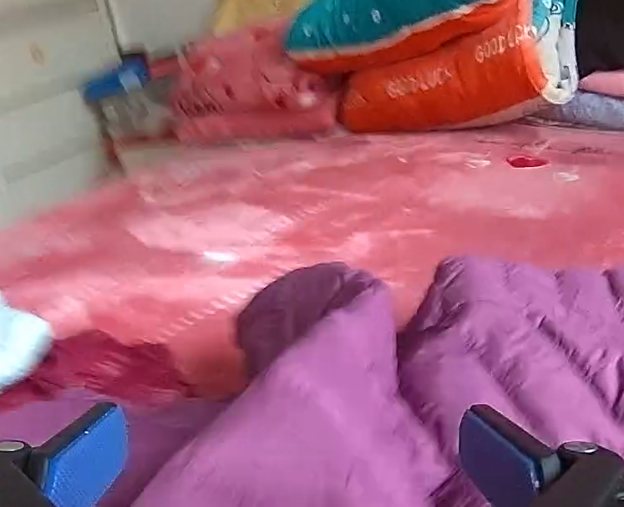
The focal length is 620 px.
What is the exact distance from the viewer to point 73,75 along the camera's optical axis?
2434 mm

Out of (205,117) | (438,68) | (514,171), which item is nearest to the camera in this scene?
(514,171)

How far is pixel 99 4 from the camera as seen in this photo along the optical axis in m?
2.46

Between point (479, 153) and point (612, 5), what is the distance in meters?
0.43

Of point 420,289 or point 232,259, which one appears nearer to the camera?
point 420,289

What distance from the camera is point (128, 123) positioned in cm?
222.3

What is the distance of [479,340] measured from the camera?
0.40 m

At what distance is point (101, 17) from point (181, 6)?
0.52 m

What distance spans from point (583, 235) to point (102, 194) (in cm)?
113.0

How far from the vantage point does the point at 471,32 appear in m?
1.10

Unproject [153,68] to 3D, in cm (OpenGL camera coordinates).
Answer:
(-63.2, 74.2, -234.9)

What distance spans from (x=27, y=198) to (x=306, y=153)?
1502 millimetres

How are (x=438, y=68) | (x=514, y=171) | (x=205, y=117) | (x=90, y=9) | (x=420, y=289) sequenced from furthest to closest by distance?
(x=90, y=9) > (x=205, y=117) > (x=438, y=68) > (x=514, y=171) > (x=420, y=289)

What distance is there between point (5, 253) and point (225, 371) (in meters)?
0.80

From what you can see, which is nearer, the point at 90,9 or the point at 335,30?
the point at 335,30

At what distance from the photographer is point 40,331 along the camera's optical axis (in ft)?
1.70

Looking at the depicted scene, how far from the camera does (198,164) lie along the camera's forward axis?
151.2cm

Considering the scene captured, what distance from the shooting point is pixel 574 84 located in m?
1.07

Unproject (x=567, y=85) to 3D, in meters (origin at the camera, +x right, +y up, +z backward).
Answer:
(0.475, 0.316, -1.062)

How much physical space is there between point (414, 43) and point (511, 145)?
0.28 meters

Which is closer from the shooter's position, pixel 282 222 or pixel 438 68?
pixel 282 222

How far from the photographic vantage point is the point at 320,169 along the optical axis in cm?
117.5

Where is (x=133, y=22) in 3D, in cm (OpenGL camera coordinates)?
(-73.8, 96.1, -237.7)
